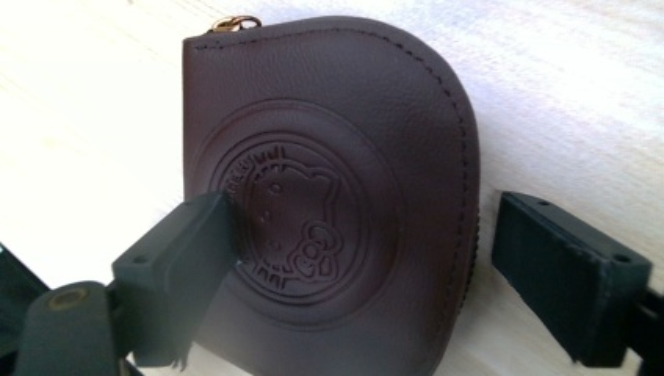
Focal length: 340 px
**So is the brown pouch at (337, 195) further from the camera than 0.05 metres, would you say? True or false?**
true

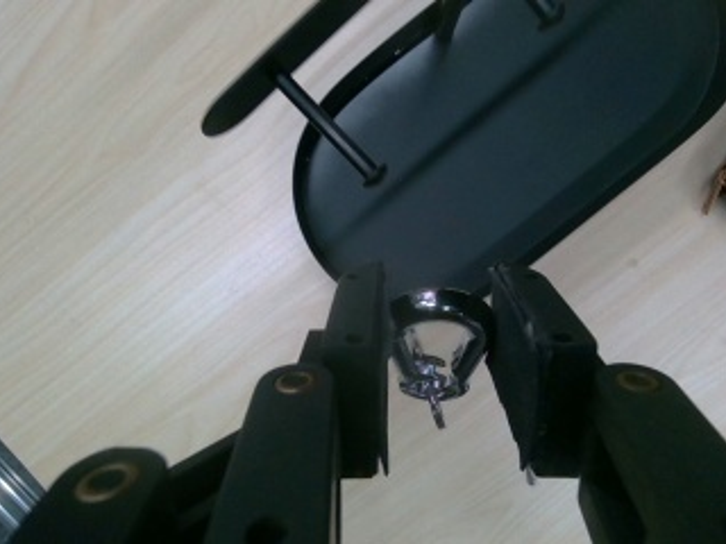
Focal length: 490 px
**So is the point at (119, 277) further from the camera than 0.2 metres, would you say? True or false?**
true

